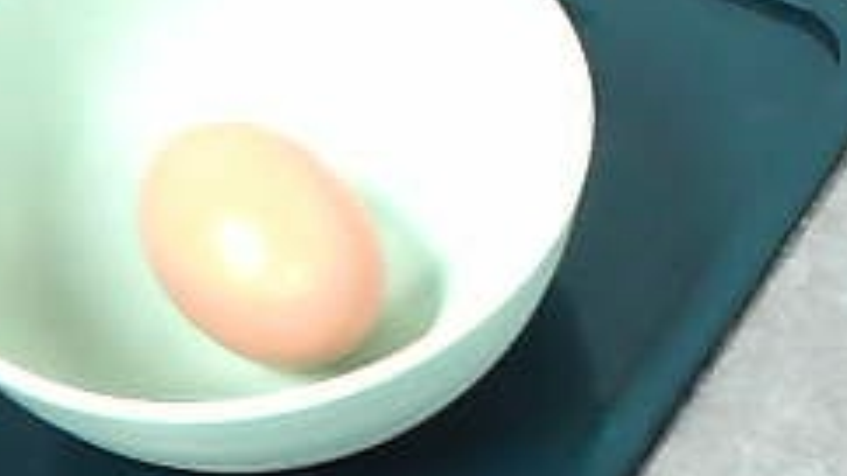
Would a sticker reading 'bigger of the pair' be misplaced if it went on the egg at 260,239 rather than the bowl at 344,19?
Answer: Yes
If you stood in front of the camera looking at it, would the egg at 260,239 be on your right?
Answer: Yes
